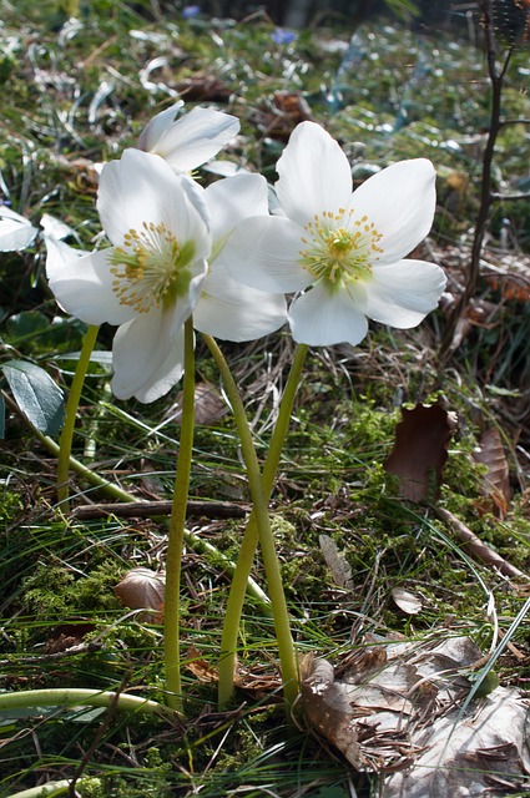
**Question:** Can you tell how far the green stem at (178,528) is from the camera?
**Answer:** The scene depth at the green stem at (178,528) is 369 millimetres.

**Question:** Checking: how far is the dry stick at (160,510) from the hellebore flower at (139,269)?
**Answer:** The distance of the dry stick at (160,510) from the hellebore flower at (139,269) is about 133 millimetres.

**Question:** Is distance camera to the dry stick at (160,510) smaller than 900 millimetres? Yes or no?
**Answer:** Yes.

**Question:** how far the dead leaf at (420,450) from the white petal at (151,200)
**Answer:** The dead leaf at (420,450) and the white petal at (151,200) sit about 196 millimetres from each other.

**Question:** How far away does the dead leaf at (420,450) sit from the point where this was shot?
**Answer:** Looking through the camera, the dead leaf at (420,450) is about 508 millimetres away.

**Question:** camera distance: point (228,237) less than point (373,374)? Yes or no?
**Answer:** Yes.

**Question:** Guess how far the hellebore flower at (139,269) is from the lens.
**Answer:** In this image, the depth of the hellebore flower at (139,269) is roughly 353 millimetres.

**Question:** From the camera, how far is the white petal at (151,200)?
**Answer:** From where the picture was taken, the white petal at (151,200) is about 352 millimetres away.

